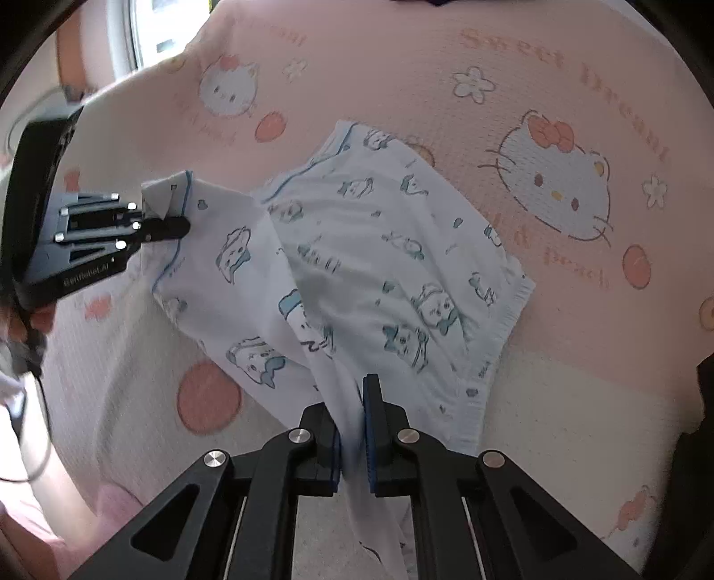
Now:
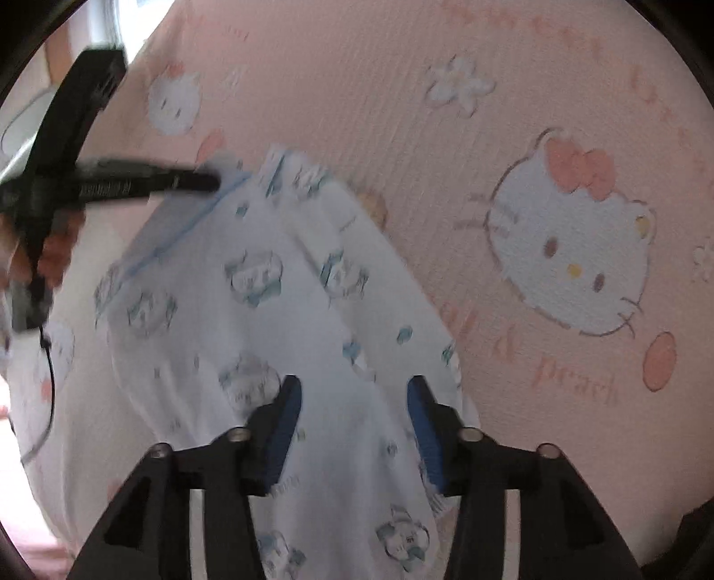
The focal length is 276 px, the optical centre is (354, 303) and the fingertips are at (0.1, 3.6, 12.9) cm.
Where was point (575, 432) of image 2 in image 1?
[583, 301]
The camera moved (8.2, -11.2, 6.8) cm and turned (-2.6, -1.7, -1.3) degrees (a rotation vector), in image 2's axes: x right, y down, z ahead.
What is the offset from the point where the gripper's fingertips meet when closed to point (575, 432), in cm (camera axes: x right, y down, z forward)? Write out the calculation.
Match in image 1: (583, 301)
Lens distortion: too large to triangulate
Depth by eye ≈ 15.4 cm
Right of the camera ≈ 18.3 cm
Down from the camera ≈ 10.6 cm
From the fingertips = (right, down, depth) - fingertips = (18.3, 10.6, 15.4) - (0.1, 3.6, 12.9) = (18.2, 7.0, 2.5) cm
Between the fingers? no
